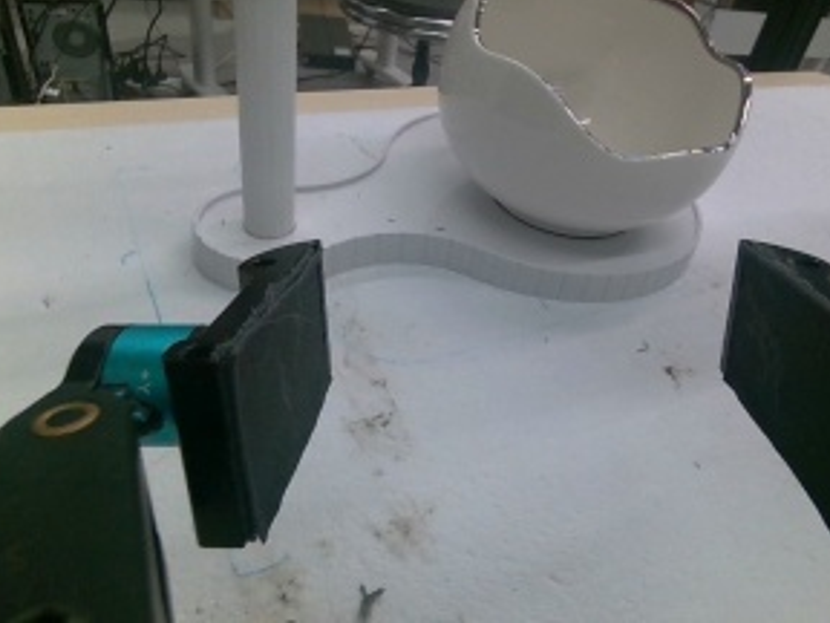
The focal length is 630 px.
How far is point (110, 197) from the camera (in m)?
0.274
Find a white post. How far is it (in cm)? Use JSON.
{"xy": [266, 73], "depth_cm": 21.3}
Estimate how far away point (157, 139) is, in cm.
31.8
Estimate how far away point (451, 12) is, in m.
1.052
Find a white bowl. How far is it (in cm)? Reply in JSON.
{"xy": [589, 90], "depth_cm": 33.6}
